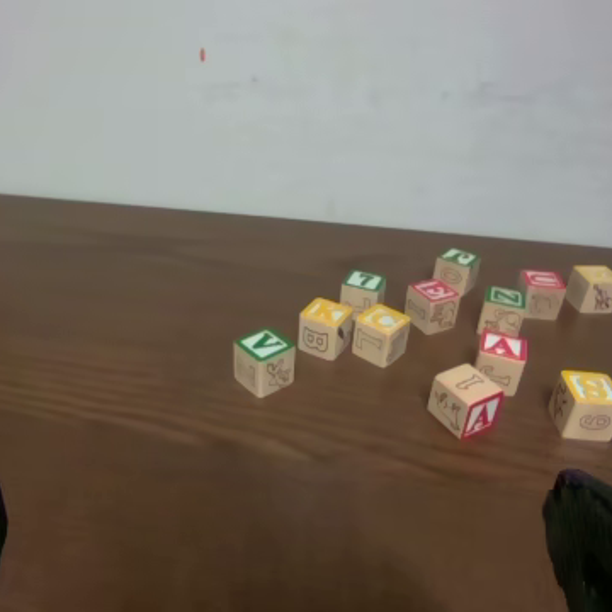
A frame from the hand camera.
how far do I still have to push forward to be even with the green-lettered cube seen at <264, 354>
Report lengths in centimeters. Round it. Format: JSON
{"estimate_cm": 24}

